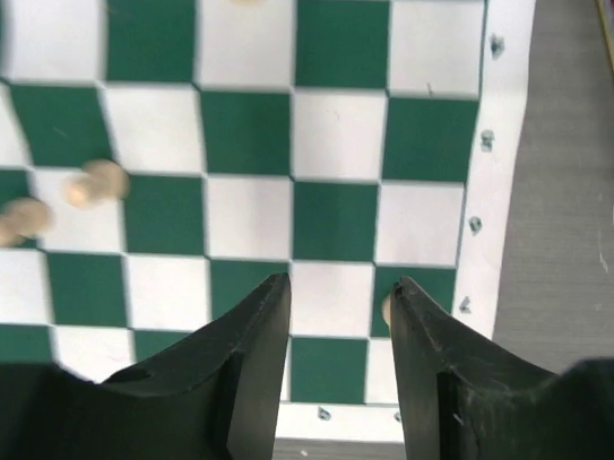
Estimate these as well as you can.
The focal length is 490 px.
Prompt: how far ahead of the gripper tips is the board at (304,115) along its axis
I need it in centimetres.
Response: approximately 7.7 centimetres

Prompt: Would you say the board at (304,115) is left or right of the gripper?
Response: left

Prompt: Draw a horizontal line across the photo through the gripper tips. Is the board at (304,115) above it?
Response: yes

